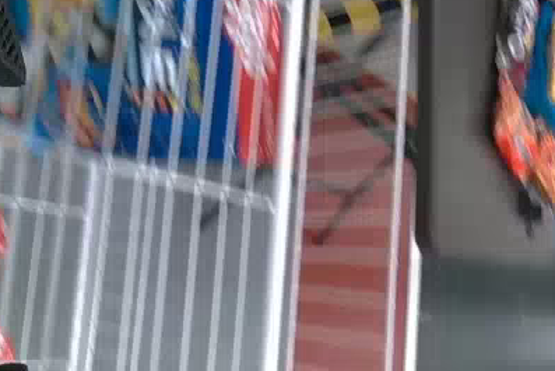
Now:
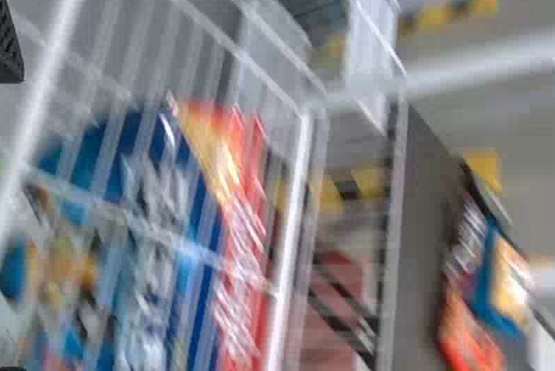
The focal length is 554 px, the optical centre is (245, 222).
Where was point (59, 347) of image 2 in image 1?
[71, 76]
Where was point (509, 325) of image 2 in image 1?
out of view
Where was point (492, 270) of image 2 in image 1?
[551, 59]
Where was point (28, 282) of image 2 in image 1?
[33, 19]
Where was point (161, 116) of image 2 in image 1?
out of view
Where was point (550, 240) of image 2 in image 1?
out of view
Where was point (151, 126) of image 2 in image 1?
out of view
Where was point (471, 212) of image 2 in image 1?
out of view
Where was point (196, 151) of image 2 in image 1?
out of view
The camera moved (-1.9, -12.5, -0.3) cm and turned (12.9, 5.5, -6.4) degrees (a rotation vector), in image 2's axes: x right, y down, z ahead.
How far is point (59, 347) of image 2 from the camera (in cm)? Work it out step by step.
In image 1: (71, 76)
Lens distortion: small
Corrected for the turn = (71, 76) rotated by (-12.9, -5.5, 6.4) degrees = (29, 180)
Disparity in y = 180 - 347 = -167 px
Pixels from centre = 180 - 222 = -42 px
Depth = (focal length × move down - pixels from centre × move ahead) / disparity = (554 × (-12.5) - (-42) × (-0.3)) / (-167) = (-6925 - 12.6) / (-167) = -6937.6 / (-167) = 41.5 cm
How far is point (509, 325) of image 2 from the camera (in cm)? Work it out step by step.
In image 1: out of view, so can't triangulate
Estimated depth ≈ 142.9 cm
